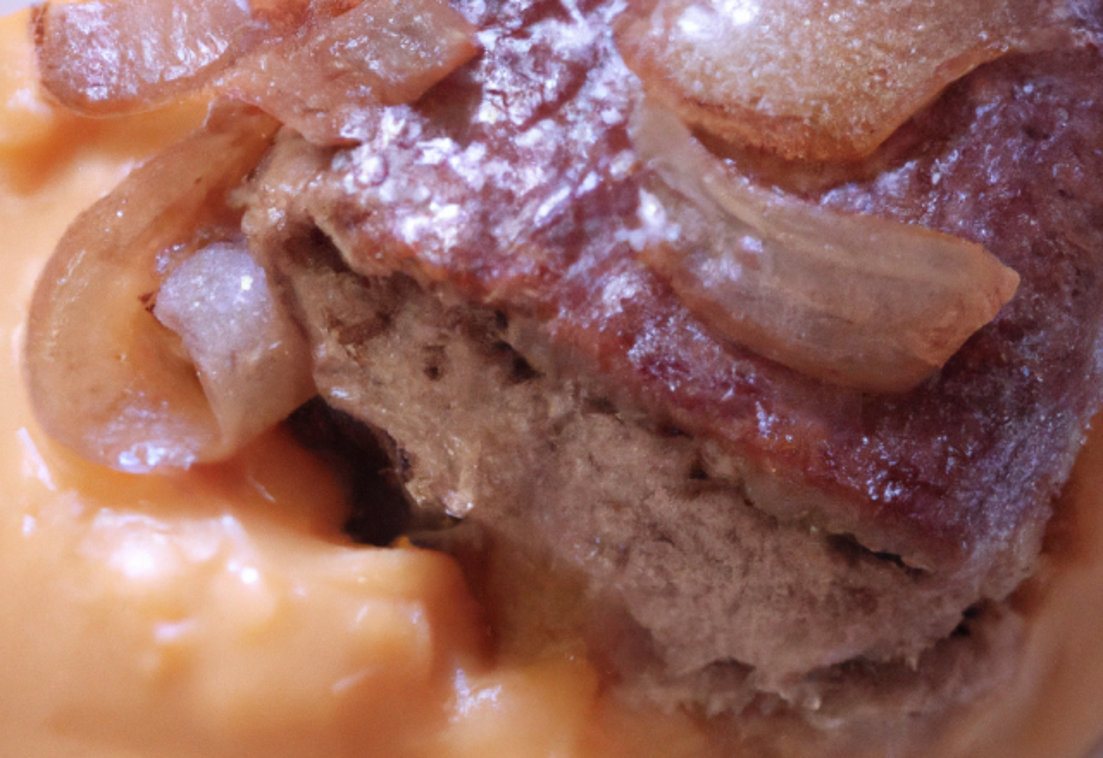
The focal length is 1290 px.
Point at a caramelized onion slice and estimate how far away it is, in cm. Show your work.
Position in the image: (810, 273)
Edges: (641, 200), (965, 338)
Size in the image = sqrt((965 - 641)^2 + (338 - 200)^2) = 352 px
True size ≈ 2.3 cm
Distance from the camera = focal length * true size / size in the image = 1290 * 2.3 / 352 = 8.4 cm
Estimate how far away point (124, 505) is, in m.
0.105
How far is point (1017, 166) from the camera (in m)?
0.090
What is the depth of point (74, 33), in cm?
10.6
